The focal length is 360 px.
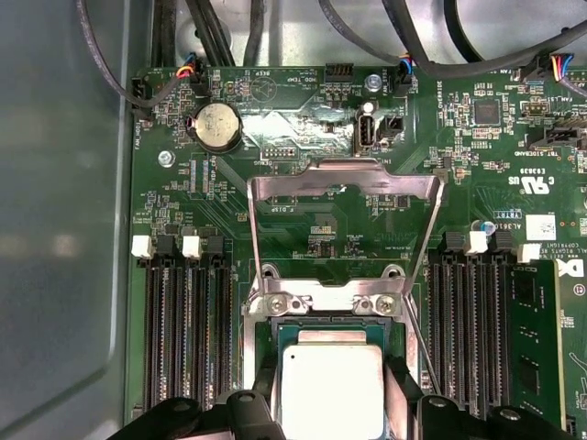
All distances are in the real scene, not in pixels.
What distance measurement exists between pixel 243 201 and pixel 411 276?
8.1 cm

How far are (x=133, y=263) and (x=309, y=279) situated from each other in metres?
0.078

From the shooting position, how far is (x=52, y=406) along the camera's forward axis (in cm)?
11.6

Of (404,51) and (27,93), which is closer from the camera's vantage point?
(27,93)

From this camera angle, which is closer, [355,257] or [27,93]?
[27,93]

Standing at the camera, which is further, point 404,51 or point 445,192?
point 404,51

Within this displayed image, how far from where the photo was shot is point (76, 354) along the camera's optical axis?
12.9 cm

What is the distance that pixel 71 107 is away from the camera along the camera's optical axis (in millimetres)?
126

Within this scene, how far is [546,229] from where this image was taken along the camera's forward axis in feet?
0.527

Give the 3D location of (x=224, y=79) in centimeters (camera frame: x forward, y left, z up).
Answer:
(16.8, 3.1, 6.9)

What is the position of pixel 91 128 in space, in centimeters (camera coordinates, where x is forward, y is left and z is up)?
(13.8, 7.7, 3.8)

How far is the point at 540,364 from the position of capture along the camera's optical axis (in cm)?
13.4

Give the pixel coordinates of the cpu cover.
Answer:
(344,174)

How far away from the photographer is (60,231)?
0.120 metres

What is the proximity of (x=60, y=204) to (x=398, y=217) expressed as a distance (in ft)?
0.432

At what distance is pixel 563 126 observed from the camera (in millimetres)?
162

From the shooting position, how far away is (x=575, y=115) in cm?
16.4

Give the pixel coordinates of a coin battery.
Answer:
(215,125)

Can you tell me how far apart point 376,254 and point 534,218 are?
73 millimetres
